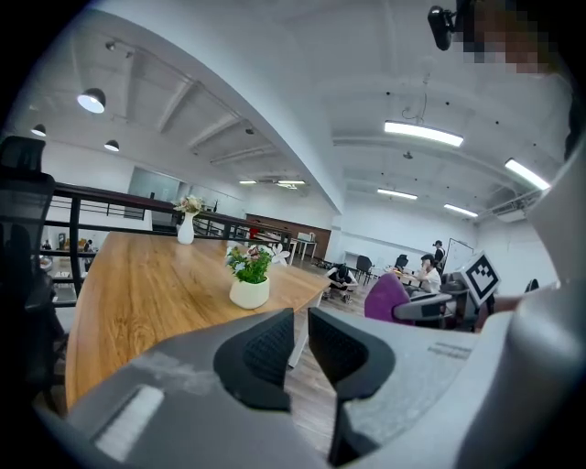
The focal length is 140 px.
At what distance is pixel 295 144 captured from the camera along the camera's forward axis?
1.82 metres

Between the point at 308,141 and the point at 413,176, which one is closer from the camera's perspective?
the point at 308,141

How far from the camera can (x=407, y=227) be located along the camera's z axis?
4.08 metres

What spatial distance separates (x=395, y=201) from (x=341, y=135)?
10.345 ft

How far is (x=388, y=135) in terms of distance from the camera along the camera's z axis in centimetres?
220.1

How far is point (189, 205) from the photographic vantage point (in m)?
0.69

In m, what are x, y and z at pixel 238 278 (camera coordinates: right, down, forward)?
(-0.161, 0.121, 0.367)

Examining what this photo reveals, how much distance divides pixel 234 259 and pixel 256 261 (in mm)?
61

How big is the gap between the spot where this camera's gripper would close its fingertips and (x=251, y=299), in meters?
0.31

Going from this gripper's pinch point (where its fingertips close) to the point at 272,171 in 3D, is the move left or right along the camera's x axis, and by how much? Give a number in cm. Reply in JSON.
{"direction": "left", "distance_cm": 98.6}

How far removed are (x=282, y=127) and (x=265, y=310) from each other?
6.504 ft

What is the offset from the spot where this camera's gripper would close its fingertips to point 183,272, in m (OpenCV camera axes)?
(-0.421, 0.080, 0.312)

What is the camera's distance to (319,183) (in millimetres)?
2814

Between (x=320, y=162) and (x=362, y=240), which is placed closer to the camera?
(x=320, y=162)

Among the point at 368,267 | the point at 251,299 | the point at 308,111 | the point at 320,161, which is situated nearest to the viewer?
the point at 251,299

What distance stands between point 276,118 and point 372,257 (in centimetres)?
500.1

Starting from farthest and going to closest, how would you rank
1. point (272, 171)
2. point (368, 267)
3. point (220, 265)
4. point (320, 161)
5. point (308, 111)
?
point (272, 171), point (368, 267), point (320, 161), point (308, 111), point (220, 265)

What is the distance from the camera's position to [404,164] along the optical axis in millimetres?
2790

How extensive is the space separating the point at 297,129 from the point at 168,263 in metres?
2.23

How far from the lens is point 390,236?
435.7cm

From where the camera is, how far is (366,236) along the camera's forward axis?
4.72m

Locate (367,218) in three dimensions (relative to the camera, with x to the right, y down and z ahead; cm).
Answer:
(267.2, -66.7, 472.6)

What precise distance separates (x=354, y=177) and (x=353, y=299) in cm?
374.0

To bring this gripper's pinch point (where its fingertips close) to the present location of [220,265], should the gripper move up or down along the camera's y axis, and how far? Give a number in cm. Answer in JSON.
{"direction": "down", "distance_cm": 8.6}

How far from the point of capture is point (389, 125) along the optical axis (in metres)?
1.41

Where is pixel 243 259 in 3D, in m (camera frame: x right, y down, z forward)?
(-0.144, 0.064, 0.366)

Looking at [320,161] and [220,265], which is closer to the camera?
[220,265]
